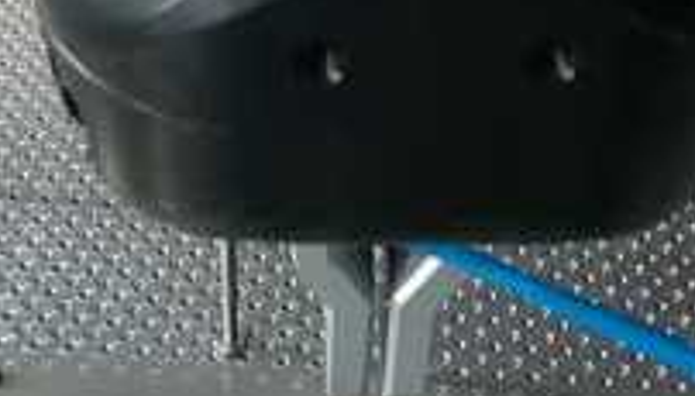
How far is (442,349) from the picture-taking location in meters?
0.593

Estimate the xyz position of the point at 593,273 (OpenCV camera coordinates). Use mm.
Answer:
(150, 47, 647)

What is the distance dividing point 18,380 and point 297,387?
15.2 centimetres

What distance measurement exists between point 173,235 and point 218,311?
7.0 cm

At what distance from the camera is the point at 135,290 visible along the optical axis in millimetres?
611

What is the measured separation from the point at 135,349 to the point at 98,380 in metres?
0.029

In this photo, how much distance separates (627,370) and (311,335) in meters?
0.179

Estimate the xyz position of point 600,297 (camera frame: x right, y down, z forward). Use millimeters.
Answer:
(151, 60, 632)

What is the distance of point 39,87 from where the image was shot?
75.0 cm

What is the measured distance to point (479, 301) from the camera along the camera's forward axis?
62.3 centimetres

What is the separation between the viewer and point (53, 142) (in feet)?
2.315

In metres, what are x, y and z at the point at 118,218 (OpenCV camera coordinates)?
(-0.145, 0.013, 0.657)

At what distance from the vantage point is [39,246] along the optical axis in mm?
633

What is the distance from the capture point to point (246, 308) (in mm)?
605

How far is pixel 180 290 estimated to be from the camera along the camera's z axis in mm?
613

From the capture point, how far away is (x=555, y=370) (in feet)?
1.927
